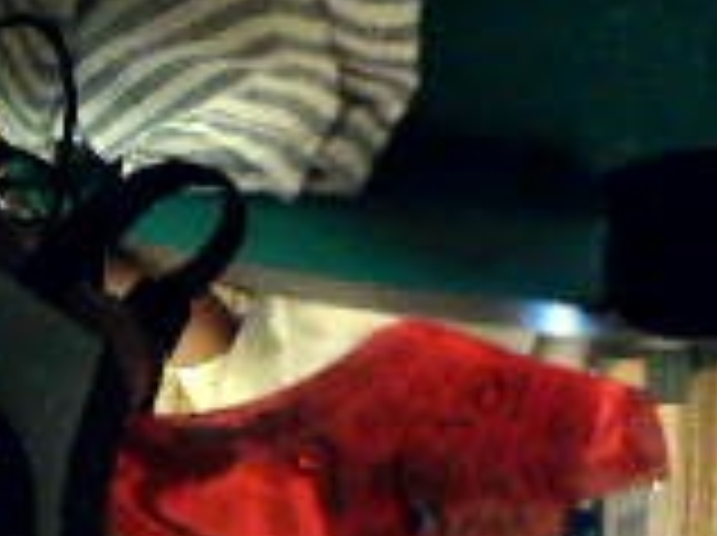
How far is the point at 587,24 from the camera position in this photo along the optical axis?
58mm

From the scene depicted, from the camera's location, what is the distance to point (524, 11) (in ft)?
0.205

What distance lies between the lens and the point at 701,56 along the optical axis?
0.048 meters

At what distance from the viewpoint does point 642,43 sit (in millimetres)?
54

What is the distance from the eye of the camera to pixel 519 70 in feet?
0.258

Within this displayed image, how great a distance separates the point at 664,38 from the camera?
5.0 cm

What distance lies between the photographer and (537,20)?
0.063m

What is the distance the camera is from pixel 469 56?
0.266 ft

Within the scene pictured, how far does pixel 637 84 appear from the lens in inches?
2.54
